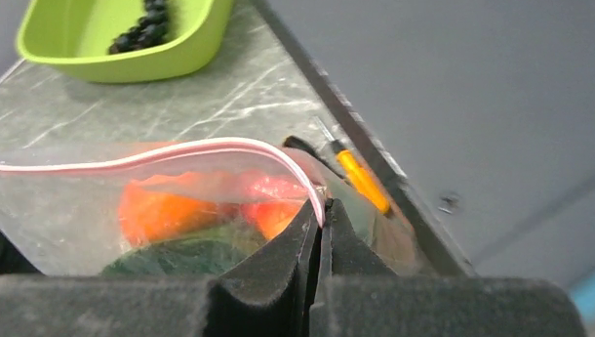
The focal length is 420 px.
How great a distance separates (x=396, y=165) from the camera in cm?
10.8

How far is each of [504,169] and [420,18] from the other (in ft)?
0.197

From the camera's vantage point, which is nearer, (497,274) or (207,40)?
(497,274)

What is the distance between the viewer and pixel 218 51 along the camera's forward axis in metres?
0.590

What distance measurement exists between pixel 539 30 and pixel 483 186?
0.053 m

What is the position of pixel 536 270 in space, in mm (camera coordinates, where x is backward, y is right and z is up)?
(-84, 50, -21)

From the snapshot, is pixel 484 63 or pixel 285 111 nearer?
pixel 484 63

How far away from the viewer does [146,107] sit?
1.909 ft

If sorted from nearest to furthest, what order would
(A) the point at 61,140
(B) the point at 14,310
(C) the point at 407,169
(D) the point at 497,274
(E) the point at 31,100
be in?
1. (B) the point at 14,310
2. (D) the point at 497,274
3. (C) the point at 407,169
4. (A) the point at 61,140
5. (E) the point at 31,100

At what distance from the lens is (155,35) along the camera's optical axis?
593 millimetres

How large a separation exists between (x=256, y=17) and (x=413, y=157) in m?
0.544

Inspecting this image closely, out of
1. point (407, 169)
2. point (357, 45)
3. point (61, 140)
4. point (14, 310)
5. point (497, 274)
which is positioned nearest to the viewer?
point (14, 310)

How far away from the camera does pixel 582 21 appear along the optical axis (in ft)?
0.359

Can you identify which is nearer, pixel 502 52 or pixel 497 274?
pixel 497 274

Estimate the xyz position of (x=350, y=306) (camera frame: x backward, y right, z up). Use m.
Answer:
(-0.032, 0.004, -0.010)

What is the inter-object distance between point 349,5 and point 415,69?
40 millimetres

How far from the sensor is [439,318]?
0.031 meters

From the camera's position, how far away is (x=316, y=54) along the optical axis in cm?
13.8

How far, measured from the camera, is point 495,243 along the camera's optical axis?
0.294 ft

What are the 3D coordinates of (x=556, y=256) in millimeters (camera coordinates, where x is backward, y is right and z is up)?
(-84, 54, -18)

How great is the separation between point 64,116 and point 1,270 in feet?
0.688

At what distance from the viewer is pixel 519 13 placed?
11.9 centimetres

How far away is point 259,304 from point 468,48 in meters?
0.104
